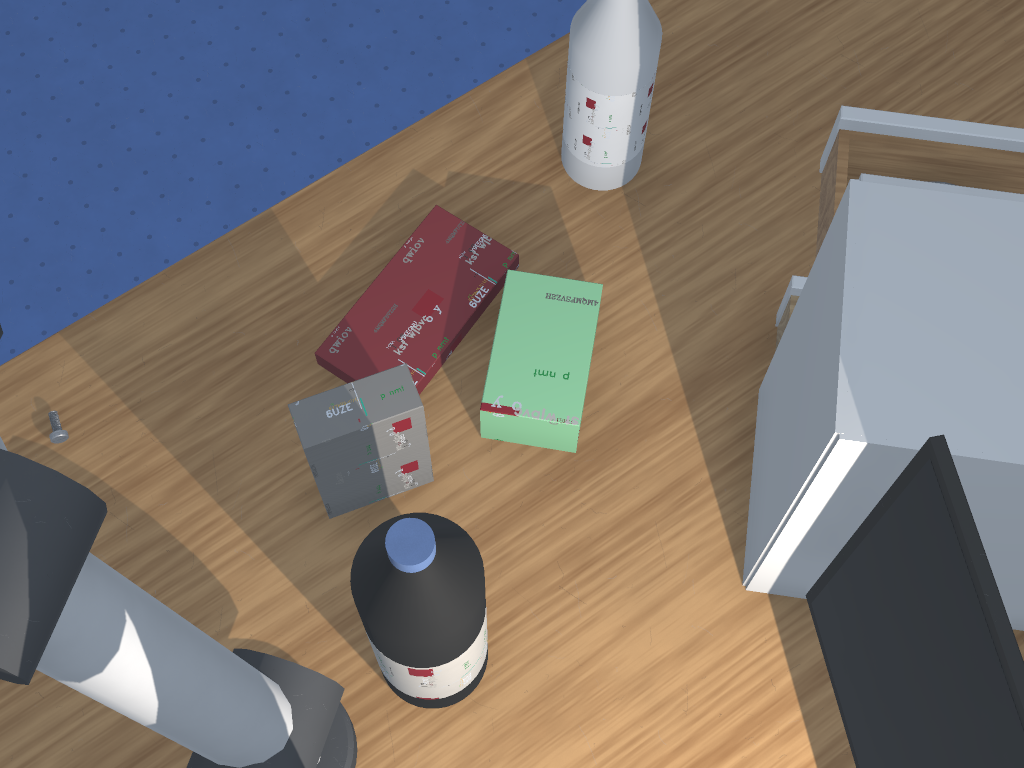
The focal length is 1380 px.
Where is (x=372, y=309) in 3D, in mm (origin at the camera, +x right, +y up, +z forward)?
(-123, 65, 1211)

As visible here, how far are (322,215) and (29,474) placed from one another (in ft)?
2.122

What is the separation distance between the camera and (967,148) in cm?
102.8

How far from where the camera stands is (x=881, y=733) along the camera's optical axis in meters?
0.895

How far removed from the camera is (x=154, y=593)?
1.134 meters

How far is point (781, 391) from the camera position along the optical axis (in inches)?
42.13

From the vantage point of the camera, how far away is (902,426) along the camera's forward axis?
82.4 cm

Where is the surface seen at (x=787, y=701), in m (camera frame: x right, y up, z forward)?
(0.220, -0.254, 1.102)

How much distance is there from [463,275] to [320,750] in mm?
442

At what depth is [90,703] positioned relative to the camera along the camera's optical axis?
1.098 meters

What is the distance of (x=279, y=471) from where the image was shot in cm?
117.7

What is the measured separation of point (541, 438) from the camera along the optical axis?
1.167 metres

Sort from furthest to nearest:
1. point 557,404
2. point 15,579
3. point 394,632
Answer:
point 557,404
point 394,632
point 15,579

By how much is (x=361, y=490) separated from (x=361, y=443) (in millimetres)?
99

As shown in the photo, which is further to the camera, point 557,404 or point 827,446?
point 557,404

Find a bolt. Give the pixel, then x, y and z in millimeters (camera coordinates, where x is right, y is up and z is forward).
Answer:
(57,429), at (-389, -39, 1180)

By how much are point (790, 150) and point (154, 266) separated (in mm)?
1109

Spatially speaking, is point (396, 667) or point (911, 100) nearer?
point (396, 667)
